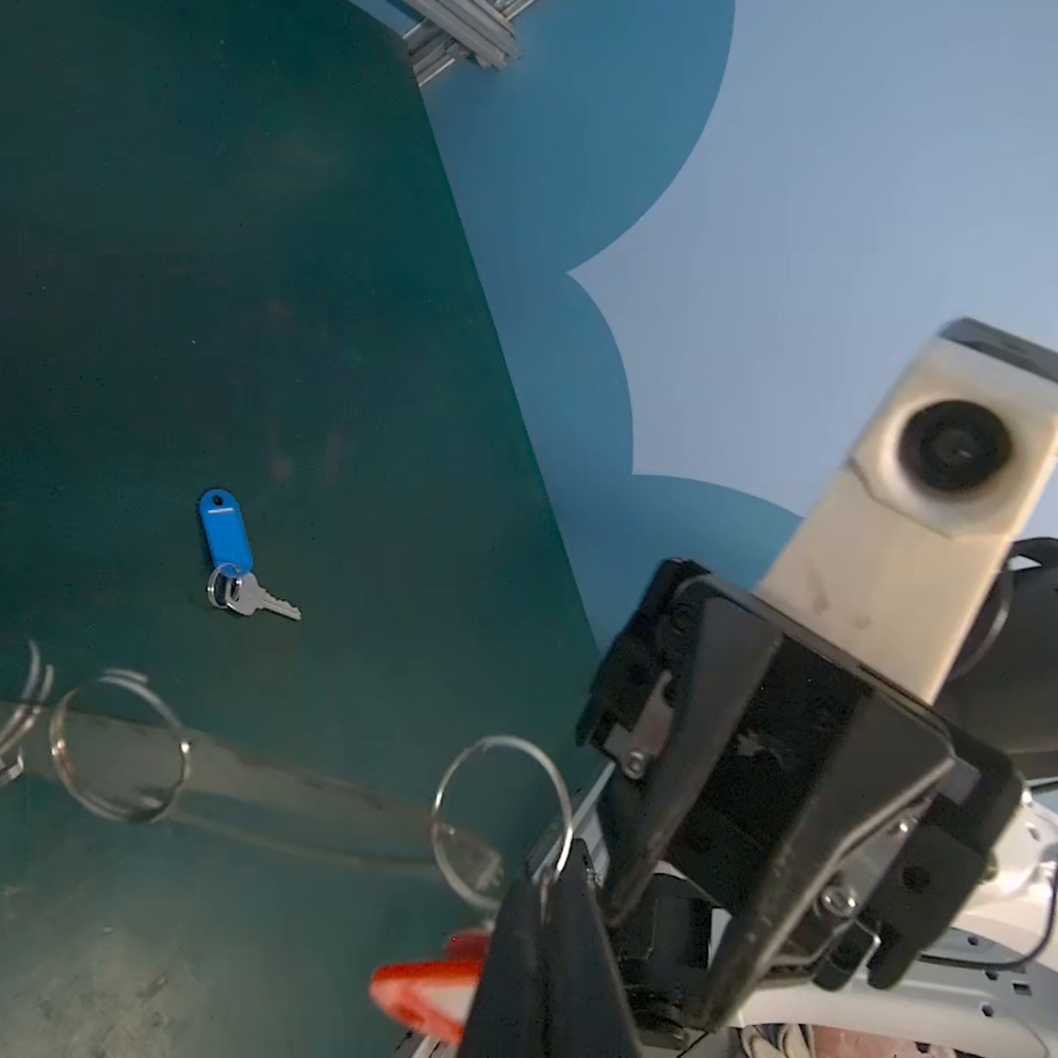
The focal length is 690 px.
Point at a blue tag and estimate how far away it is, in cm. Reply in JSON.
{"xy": [224, 525], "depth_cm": 37.6}
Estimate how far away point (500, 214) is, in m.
0.728
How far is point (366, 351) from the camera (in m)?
0.523
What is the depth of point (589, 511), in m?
0.748
